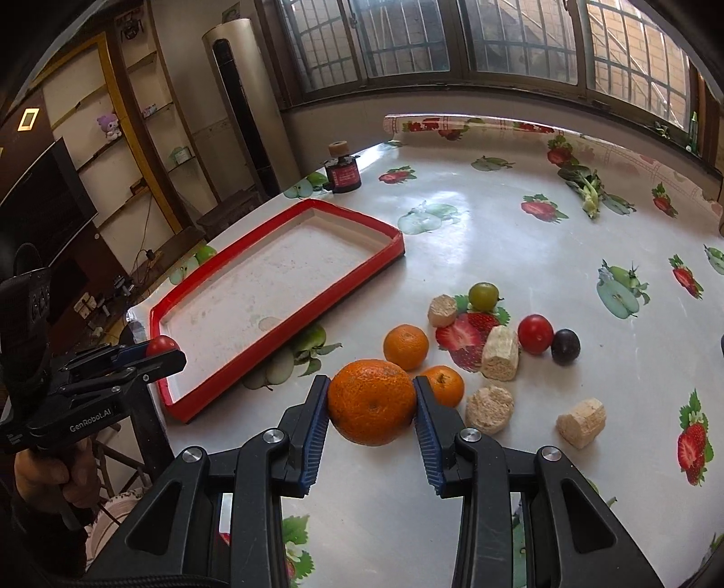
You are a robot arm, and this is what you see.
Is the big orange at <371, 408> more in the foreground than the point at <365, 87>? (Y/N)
Y.

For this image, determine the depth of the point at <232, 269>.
36.8 cm.

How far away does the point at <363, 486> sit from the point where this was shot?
16.2 cm.

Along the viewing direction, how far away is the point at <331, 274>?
30.9 cm.

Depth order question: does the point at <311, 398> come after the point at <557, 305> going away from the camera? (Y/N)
N.

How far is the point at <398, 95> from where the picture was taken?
118.9 cm.

